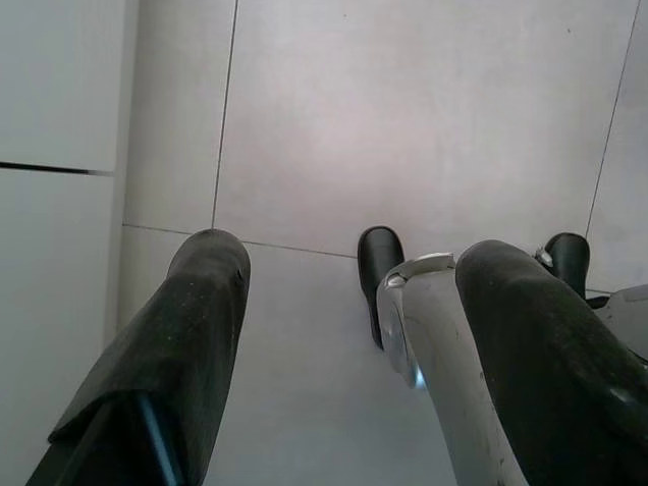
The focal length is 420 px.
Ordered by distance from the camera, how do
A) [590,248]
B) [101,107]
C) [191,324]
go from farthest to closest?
[590,248], [101,107], [191,324]

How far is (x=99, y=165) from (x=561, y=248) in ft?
2.21

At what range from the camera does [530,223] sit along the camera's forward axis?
24.94 inches

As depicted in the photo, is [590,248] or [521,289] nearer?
[521,289]

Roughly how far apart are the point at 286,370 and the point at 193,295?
644mm

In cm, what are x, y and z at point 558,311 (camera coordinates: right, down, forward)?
(3.9, 1.1, 6.8)

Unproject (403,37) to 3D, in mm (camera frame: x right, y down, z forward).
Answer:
(116, -300, 600)

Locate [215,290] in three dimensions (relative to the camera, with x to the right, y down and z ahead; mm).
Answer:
(-19, 8, 73)

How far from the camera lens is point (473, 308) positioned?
0.10 meters

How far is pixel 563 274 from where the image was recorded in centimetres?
62.7

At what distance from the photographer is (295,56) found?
609 millimetres

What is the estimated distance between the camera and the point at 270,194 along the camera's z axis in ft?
2.09

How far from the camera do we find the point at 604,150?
0.62m

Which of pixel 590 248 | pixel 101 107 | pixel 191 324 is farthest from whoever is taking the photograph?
pixel 590 248

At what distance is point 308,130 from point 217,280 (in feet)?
1.89

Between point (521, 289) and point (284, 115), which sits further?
point (284, 115)

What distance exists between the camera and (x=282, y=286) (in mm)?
662

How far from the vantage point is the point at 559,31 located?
23.49 inches

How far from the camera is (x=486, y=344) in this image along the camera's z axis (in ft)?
0.29

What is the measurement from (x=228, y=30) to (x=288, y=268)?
365 millimetres

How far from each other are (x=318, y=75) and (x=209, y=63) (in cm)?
16.2

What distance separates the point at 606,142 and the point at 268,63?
52.0cm
